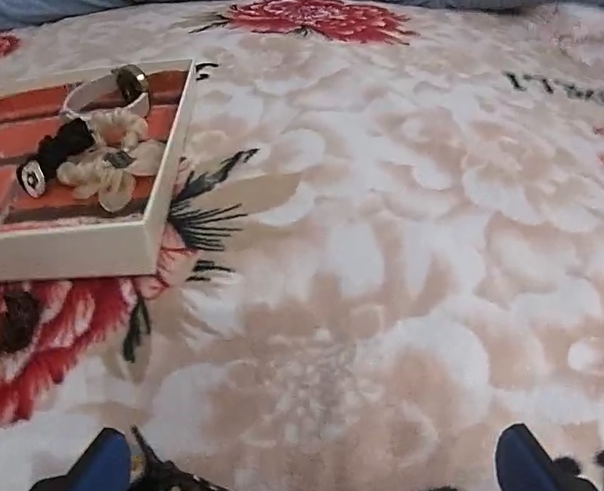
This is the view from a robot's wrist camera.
[request] Tell me the distance from the viewpoint to the spot at pixel (x=495, y=309).
[reply] about 21.6 centimeters
[request] How far away does the spot at pixel (x=310, y=166) sit from the point where this was shot?
[reply] about 30.8 centimeters
[request] Work out how far the spot at pixel (x=396, y=149) is from the camera's viewpoint.
[reply] about 32.4 centimeters
[request] Report the depth value at the spot at pixel (x=592, y=317).
[reply] about 21.4 centimeters
